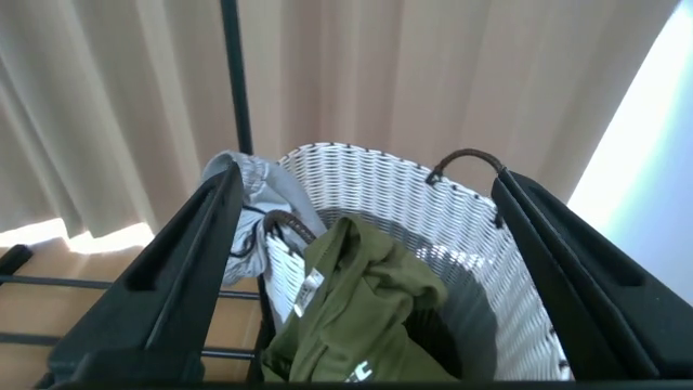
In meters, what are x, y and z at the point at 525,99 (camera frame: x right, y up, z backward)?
(0.439, 0.234, -0.838)

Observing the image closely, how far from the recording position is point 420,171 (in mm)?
595

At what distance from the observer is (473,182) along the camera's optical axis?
91.3cm

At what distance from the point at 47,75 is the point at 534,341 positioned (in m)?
0.98

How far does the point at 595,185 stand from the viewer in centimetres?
81.6

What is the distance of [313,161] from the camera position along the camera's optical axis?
2.218ft

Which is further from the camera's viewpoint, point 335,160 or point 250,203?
point 335,160

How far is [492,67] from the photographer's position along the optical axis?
809mm

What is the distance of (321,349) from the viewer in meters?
0.31

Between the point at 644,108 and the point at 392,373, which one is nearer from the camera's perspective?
the point at 392,373

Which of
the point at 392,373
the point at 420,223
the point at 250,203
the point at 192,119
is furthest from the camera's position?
the point at 192,119

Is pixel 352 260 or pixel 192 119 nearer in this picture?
pixel 352 260

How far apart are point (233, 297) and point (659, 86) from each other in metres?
1.00

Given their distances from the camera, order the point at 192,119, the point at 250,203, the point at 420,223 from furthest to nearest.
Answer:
the point at 192,119
the point at 420,223
the point at 250,203

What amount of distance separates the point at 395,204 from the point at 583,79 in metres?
0.53

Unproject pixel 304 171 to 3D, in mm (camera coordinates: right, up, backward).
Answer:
(-73, 47, -674)

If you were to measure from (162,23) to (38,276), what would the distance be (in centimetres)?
68.5

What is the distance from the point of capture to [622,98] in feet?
2.40

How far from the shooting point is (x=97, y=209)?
0.94m

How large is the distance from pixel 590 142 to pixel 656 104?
0.456ft

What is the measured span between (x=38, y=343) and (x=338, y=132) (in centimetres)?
79.3

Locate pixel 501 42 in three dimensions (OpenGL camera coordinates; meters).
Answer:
(0.354, 0.342, -0.777)

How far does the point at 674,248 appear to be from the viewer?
656mm
